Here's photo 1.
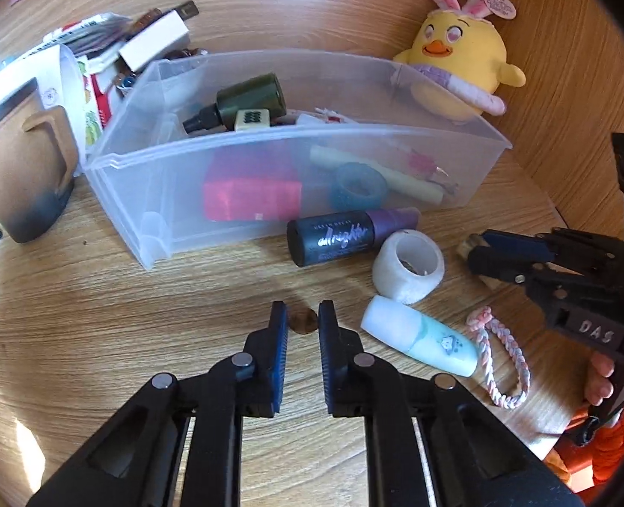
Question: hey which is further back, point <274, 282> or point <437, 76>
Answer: Point <437, 76>

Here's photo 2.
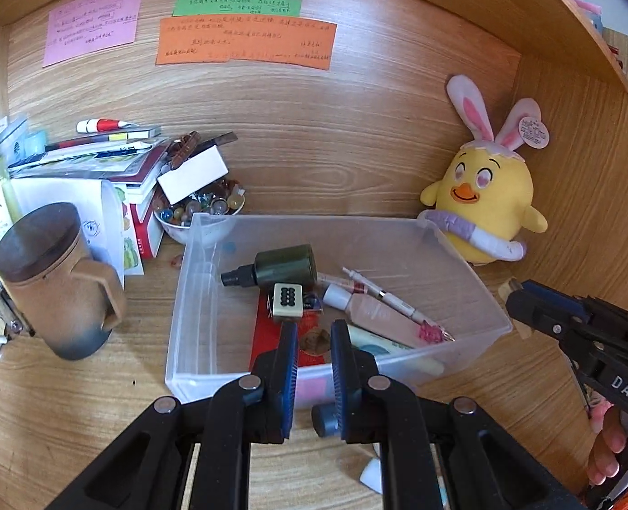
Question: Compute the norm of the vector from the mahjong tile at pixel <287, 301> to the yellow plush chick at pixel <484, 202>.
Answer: About 27.5 cm

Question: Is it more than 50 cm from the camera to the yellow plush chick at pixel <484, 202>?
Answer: No

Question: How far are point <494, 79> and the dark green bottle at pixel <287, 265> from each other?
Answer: About 43.7 cm

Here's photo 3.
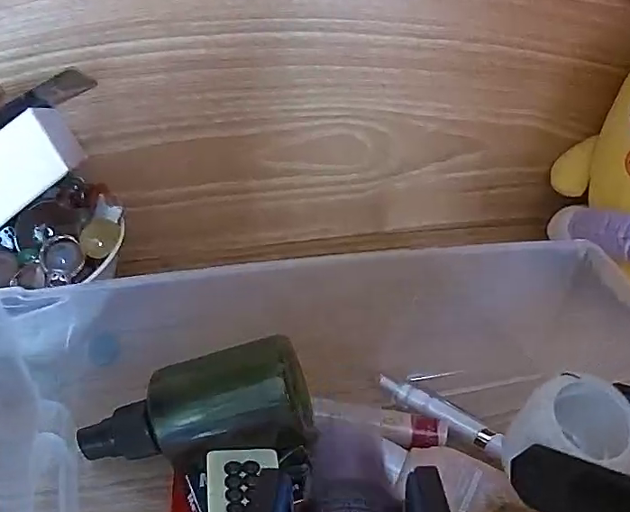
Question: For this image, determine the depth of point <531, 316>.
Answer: About 25.3 cm

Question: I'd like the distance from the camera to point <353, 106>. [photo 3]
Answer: About 31.6 cm

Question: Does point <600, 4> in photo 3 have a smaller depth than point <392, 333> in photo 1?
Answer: No

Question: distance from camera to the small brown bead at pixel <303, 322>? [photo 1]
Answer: About 13.1 cm

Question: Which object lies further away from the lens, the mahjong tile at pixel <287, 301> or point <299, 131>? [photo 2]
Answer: Point <299, 131>

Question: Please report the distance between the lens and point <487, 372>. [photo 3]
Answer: About 26.1 cm

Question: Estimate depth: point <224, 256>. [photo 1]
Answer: About 14.8 cm

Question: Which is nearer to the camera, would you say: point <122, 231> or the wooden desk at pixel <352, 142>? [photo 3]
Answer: Point <122, 231>

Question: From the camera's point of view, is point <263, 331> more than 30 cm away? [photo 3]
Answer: No

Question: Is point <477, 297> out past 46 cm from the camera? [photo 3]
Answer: No

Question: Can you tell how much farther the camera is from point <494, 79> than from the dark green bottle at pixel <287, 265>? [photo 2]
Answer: About 6.4 cm

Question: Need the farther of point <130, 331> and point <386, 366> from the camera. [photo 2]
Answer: Point <130, 331>

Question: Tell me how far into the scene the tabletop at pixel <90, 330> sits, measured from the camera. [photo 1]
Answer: About 10.6 cm

